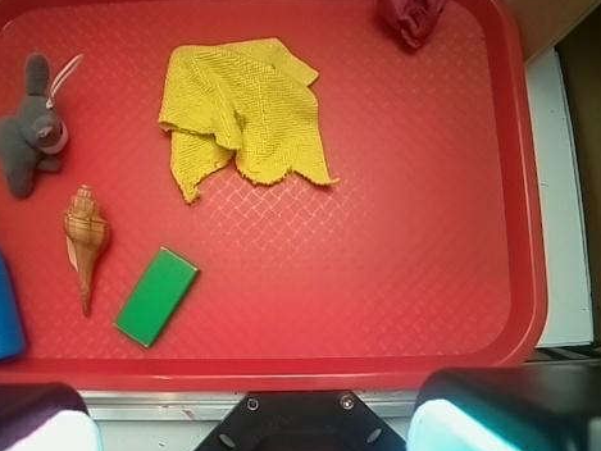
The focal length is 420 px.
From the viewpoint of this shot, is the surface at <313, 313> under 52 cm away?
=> Yes
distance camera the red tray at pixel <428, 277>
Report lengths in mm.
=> About 306 mm
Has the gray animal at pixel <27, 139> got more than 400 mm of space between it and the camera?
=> No
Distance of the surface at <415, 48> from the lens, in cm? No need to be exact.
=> About 33 cm
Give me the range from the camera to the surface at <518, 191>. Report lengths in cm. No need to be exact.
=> About 32 cm
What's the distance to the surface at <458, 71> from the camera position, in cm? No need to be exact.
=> About 33 cm
